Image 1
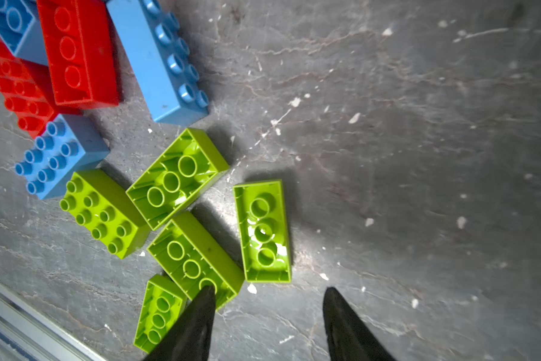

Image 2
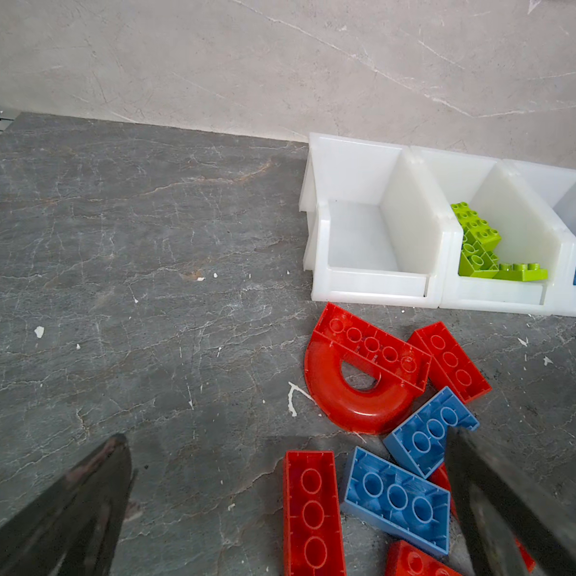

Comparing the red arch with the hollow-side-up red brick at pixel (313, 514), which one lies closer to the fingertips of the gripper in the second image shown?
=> The hollow-side-up red brick
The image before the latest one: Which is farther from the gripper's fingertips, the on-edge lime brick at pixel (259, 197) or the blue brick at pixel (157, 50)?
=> The blue brick
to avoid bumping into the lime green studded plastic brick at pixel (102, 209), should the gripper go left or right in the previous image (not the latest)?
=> Right
